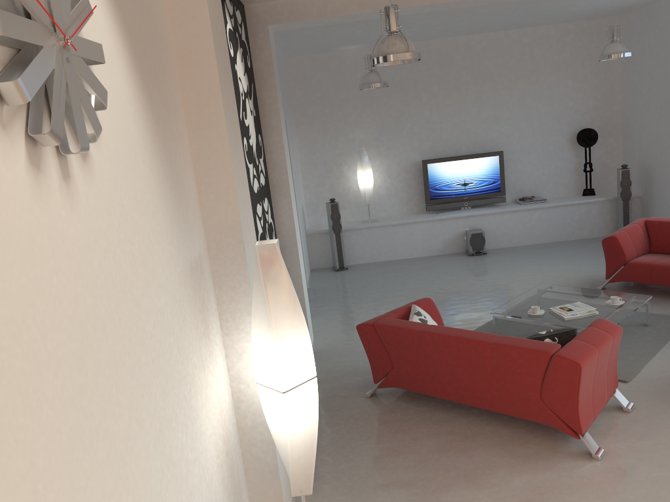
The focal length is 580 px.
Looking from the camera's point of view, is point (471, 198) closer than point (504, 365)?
No

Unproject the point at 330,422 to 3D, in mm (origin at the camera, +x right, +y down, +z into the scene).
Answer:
(-34, 1369, 4625)

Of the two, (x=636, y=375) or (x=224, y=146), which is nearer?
(x=224, y=146)

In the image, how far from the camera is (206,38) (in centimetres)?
286

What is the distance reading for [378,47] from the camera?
4.34m

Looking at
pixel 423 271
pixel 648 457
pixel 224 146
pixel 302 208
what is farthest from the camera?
pixel 302 208

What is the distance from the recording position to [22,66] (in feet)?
4.75

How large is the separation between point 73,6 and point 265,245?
4.35 feet

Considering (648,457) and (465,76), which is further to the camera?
(465,76)

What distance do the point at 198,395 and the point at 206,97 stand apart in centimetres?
146

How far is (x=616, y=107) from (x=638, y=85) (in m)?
0.65

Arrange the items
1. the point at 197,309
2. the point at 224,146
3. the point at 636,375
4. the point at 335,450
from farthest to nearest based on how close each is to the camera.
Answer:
the point at 636,375, the point at 335,450, the point at 224,146, the point at 197,309

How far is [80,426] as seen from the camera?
155 centimetres

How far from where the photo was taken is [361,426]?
451 cm

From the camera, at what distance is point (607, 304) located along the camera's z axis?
565 cm

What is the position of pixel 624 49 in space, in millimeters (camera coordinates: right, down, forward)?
(3534, -2464, 7082)

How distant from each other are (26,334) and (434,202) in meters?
8.94

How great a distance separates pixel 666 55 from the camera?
8.28 meters

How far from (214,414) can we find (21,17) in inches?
79.6

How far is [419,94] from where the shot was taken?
9.76 m

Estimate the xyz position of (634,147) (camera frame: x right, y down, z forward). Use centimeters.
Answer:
(489, -169, 947)

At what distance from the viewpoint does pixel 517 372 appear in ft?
12.8

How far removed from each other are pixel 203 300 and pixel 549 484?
2402 millimetres
